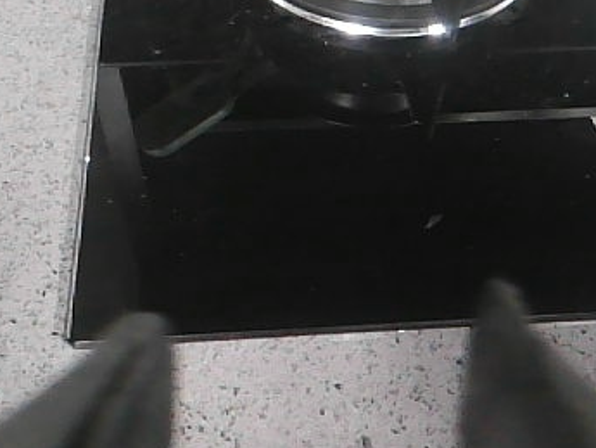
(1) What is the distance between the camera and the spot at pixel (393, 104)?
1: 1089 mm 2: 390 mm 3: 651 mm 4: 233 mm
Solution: 2
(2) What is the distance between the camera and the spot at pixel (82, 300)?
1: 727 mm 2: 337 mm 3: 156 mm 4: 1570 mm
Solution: 2
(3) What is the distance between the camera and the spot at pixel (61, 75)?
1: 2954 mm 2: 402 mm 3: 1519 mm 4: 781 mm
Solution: 2
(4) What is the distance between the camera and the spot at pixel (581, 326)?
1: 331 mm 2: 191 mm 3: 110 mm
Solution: 1
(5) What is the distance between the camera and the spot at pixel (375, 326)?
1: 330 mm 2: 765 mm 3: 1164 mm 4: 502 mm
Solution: 1
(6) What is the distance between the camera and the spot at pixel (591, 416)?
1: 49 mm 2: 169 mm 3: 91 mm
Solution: 3
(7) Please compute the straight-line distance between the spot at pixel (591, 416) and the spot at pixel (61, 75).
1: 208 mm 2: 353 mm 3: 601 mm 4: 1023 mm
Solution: 2
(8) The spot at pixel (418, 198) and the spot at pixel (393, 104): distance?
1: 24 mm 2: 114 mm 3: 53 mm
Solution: 3
